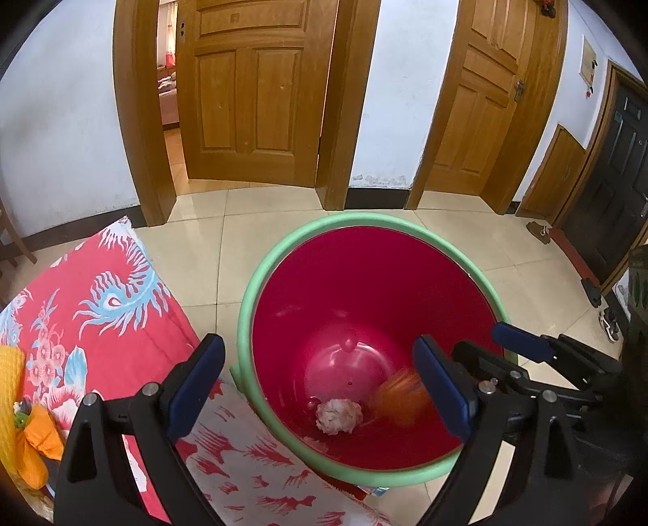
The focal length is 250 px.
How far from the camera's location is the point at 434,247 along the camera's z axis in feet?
0.82

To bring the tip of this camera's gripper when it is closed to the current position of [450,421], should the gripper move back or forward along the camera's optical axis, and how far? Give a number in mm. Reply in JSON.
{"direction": "back", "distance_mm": 63}

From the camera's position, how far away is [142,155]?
2.449ft

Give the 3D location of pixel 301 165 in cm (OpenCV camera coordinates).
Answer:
(-10.2, -53.4, 122.6)

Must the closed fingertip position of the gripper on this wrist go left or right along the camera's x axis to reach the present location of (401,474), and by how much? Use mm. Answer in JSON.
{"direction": "right", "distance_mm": 52}

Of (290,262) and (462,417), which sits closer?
(462,417)

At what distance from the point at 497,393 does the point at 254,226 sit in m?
1.09

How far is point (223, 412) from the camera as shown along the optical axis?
0.11 meters

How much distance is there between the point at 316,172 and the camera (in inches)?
49.19

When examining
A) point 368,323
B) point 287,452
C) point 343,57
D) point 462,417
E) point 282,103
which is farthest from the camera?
point 282,103

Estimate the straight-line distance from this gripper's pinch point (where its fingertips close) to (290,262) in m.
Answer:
0.11

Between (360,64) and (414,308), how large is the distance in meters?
0.90

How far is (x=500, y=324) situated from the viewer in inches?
6.22

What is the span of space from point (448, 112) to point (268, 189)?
1018 millimetres

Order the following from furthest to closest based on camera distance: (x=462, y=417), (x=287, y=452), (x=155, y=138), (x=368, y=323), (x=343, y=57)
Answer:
1. (x=155, y=138)
2. (x=343, y=57)
3. (x=368, y=323)
4. (x=287, y=452)
5. (x=462, y=417)

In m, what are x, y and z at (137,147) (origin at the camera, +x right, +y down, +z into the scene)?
(-0.738, -0.483, 0.715)

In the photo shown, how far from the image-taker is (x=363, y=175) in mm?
1105

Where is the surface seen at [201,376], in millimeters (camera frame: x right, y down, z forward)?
(-48, 44, 85)

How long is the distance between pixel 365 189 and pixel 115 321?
3.805 feet

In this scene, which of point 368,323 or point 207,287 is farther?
point 207,287

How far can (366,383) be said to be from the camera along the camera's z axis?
0.38 meters

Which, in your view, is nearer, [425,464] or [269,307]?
[425,464]

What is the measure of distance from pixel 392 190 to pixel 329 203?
0.33 m

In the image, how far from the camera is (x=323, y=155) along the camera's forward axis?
112.0 centimetres

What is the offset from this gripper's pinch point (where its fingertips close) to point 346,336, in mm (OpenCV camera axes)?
(43, 83, 281)

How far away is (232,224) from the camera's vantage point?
1.07 m

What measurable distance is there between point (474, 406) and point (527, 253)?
175.5cm
